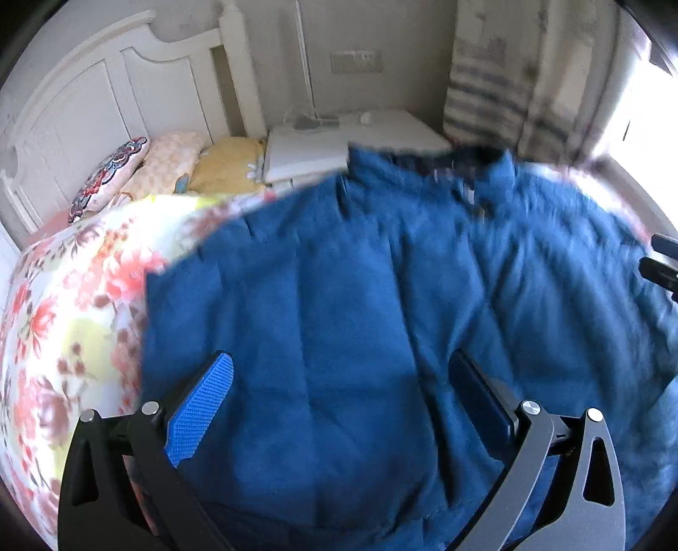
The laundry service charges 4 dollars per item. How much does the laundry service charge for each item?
The laundry service charges 4 dollars for each item.
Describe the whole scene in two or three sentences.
A dark blue garment is spread out on a bed with floral bedding, with open black gripper jaws in front of it. Behind it are a white headboard, a few colorful pillows and a white nightstand against a grey wall. A patterned curtain hangs beside a bright window on the right.
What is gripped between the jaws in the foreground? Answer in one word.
Nothing
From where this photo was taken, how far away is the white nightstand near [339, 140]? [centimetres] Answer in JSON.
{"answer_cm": 66.1}
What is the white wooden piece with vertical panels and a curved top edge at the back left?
It is the headboard of a bed.
